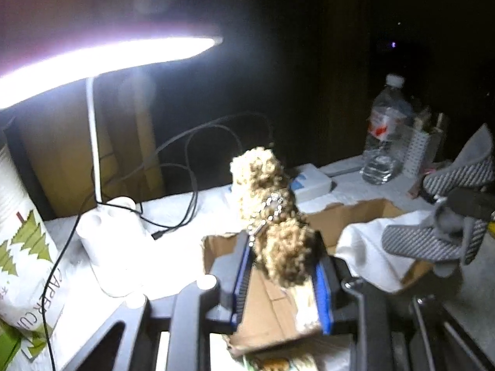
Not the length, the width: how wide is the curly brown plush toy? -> around 2.6 centimetres
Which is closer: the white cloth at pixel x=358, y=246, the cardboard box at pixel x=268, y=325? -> the cardboard box
